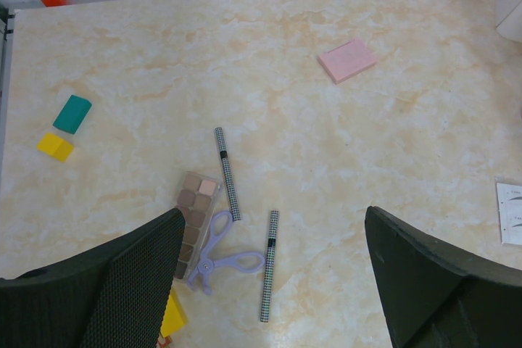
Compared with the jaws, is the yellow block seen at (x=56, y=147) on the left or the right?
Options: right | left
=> left
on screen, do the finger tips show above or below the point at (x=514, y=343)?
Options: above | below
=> above
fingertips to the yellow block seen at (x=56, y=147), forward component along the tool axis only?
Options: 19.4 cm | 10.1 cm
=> 19.4 cm
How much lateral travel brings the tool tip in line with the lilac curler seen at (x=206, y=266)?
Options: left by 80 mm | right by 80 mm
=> left by 80 mm
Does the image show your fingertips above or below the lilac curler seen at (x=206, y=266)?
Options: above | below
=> above
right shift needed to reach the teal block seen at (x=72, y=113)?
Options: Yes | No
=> No
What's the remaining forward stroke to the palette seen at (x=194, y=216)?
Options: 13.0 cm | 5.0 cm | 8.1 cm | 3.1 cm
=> 13.0 cm
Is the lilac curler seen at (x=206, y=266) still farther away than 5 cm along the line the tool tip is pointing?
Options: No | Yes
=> Yes
